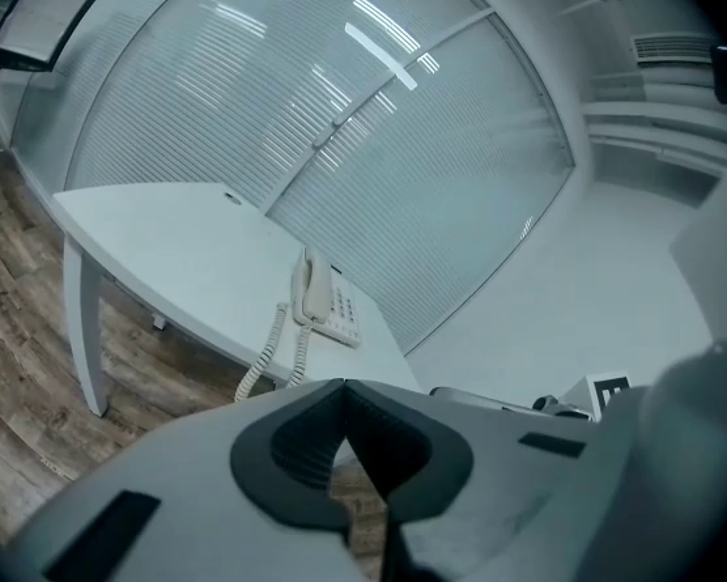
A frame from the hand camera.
In this image, the depth of the surface at (208, 391) is roughly twenty-eight inches.
Between the surface at (236, 351) and the surface at (519, 285), the lens is nearest to the surface at (236, 351).
The surface at (405, 141) and the surface at (222, 199) are twenty-eight inches apart.
Along the camera's viewing axis, the surface at (517, 321) is thirty-five inches out.
The distance between the camera and the surface at (170, 211) comes out to ten inches.
The camera is separated from the surface at (405, 141) by twenty-seven inches.
From the viewpoint of this photo, the surface at (222, 199) is nineteen inches away.
